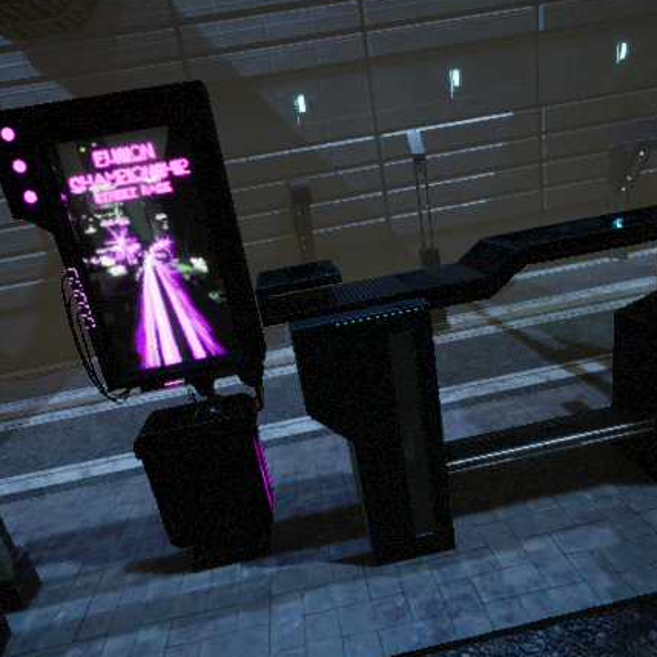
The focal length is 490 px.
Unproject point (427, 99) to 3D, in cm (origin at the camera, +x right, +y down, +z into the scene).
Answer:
(351, -802, 1755)

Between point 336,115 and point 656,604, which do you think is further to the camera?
point 336,115

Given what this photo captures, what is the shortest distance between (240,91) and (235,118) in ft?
2.86

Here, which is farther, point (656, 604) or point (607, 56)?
point (607, 56)

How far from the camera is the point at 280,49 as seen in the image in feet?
54.2

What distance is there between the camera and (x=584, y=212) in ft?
63.1

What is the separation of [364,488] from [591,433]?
3.32 m

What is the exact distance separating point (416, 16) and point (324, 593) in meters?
17.5

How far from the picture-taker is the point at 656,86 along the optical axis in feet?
60.4

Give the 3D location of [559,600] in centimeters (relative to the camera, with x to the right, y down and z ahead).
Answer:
(263, 310, 537)

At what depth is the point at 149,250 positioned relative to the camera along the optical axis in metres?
5.80

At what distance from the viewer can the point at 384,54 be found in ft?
55.3

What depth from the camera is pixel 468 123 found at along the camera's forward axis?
58.1 feet

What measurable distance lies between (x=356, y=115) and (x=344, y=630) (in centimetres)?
1619

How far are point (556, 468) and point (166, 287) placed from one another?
640cm

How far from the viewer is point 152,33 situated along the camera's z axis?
1607 cm

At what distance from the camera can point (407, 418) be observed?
19.2 ft

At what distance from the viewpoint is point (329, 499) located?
790cm

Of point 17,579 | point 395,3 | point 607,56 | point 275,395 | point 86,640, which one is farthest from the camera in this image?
point 607,56

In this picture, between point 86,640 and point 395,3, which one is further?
point 395,3

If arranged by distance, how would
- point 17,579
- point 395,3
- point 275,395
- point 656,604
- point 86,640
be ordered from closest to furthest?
point 656,604 → point 86,640 → point 17,579 → point 275,395 → point 395,3

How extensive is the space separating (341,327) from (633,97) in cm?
1871

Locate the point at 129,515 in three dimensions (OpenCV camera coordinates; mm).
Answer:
(-3438, 3256, 8498)
